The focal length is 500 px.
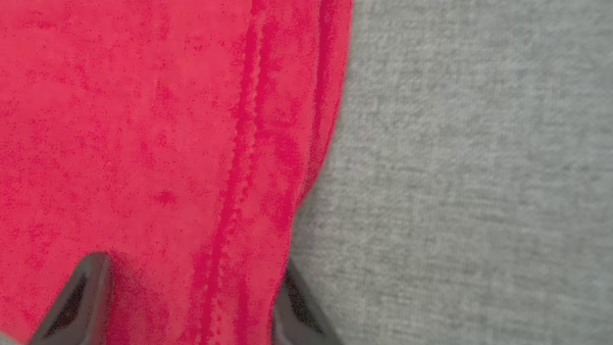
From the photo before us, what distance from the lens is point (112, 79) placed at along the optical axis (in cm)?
11.2

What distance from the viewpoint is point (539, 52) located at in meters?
0.10

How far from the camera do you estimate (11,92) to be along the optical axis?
113 mm

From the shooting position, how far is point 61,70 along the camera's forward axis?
0.373 feet

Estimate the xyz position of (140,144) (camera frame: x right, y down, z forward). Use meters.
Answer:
(-0.036, -0.007, 0.107)

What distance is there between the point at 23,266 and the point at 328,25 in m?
0.08

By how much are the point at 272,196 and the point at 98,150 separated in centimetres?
4.2

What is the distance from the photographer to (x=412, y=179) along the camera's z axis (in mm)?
97

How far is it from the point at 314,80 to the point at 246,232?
0.106ft

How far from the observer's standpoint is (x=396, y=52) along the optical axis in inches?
4.13

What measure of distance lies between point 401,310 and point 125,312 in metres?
0.05

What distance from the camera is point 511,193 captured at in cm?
9.5

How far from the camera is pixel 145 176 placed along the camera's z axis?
0.10 m

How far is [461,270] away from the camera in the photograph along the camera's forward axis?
92 mm

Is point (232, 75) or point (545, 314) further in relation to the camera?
point (232, 75)

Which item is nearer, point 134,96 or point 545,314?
point 545,314

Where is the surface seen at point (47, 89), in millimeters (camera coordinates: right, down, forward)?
(-62, -21, 112)

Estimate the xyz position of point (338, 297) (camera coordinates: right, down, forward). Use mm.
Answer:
(5, 22, 92)
